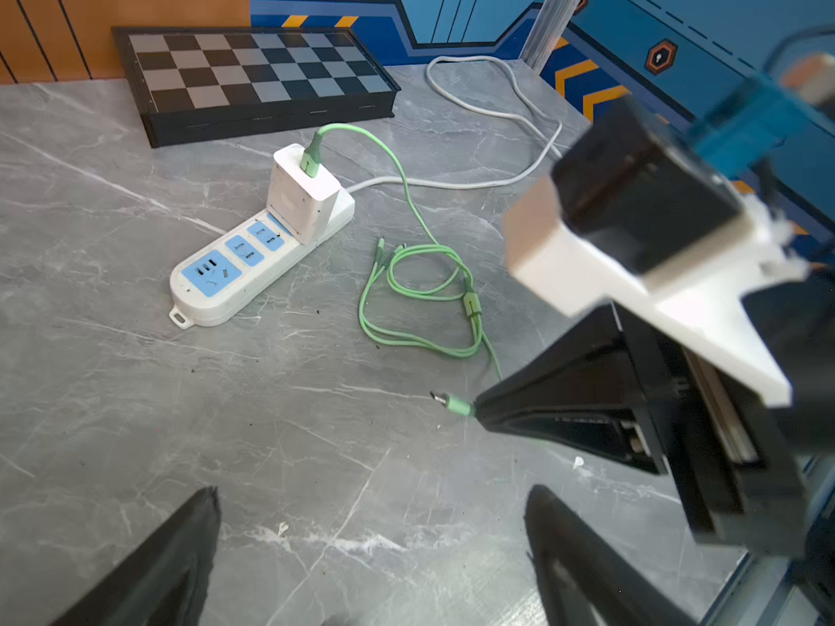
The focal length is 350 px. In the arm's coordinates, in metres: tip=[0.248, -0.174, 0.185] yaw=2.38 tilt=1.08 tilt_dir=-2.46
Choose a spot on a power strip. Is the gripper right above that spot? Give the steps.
Power strip: pixel (230, 270)
Spot straight below the gripper: (317, 539)
Error right in the image ~ -0.089 m
Error up in the image ~ 0.175 m
Image right, in the arm's axes = (cos(yaw), sin(yaw)) = (cos(2.38), sin(2.38)) = (-0.724, 0.690)
Image up, in the arm's axes = (-sin(yaw), cos(yaw)) = (-0.690, -0.724)
Move = error right * image right + error up * image up = -0.089 * (-0.724, 0.690) + 0.175 * (-0.690, -0.724) = (-0.056, -0.188) m
Goal = tip + move = (0.248, -0.174) + (-0.056, -0.188) = (0.192, -0.362) m
Distance to move = sqrt((-0.056)**2 + (-0.188)**2) = 0.196 m
Lined up (within 0.02 m)? 0.196 >= 0.02, so no
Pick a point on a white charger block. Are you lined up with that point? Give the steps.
White charger block: pixel (300, 196)
Spot straight below the gripper: (317, 539)
Error right in the image ~ -0.040 m
Error up in the image ~ 0.217 m
Image right, in the arm's axes = (cos(yaw), sin(yaw)) = (cos(2.38), sin(2.38)) = (-0.724, 0.690)
Image up, in the arm's axes = (-sin(yaw), cos(yaw)) = (-0.690, -0.724)
Move = error right * image right + error up * image up = -0.040 * (-0.724, 0.690) + 0.217 * (-0.690, -0.724) = (-0.121, -0.185) m
Goal = tip + move = (0.248, -0.174) + (-0.121, -0.185) = (0.127, -0.359) m
Distance to move = sqrt((-0.121)**2 + (-0.185)**2) = 0.221 m
Lined up (within 0.02 m)? 0.221 >= 0.02, so no
